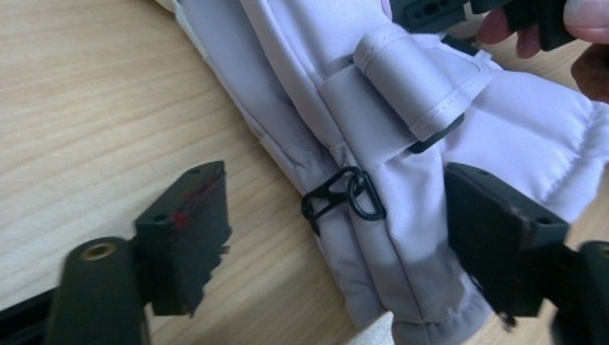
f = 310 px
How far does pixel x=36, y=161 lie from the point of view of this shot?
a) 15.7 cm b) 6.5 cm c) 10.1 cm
c) 10.1 cm

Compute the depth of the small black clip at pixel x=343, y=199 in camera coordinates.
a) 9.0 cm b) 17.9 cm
a) 9.0 cm

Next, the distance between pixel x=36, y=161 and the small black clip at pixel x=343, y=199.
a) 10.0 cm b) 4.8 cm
a) 10.0 cm

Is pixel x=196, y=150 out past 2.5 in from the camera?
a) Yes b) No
a) Yes

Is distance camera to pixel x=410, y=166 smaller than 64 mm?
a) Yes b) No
b) No

